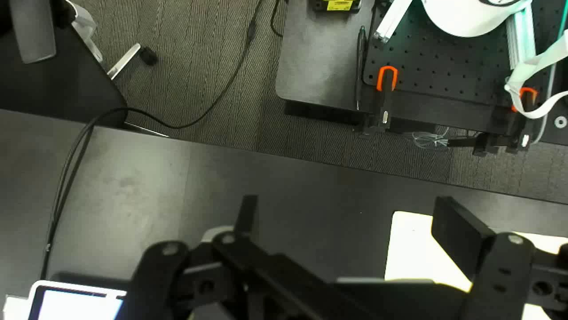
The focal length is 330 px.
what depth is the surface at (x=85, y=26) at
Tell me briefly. Estimated at 104.4cm.
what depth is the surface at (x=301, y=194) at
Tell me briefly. Estimated at 67.5cm.
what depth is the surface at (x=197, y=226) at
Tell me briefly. Estimated at 69.0cm.
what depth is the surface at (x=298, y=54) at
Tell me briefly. Estimated at 57.1cm.
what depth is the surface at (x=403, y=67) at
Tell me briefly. Estimated at 55.3cm.
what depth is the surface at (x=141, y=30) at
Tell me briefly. Estimated at 143.5cm.
